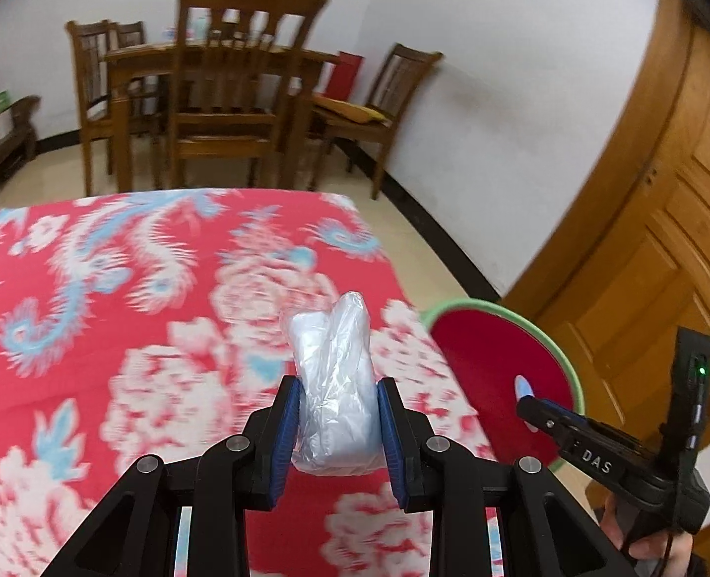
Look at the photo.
Estimate depth: the point at <373, 97>.
A) 1.545 m
B) 2.908 m
-> A
Find how much deeper the point at <450, 241> is than the point at <313, 385> in this image.
A) 1.294 m
B) 2.833 m
C) 6.201 m
-> A
The point at <403, 115> is how far from the camera?
A) 1.363 m
B) 2.446 m
-> A
From this vantage point, how far off is the point at <102, 300>?
A) 0.194 m
B) 0.092 m
C) 0.021 m
D) 0.044 m
-> A
What's the depth to the point at <586, 280>?
A) 1.811 m
B) 1.026 m
-> B
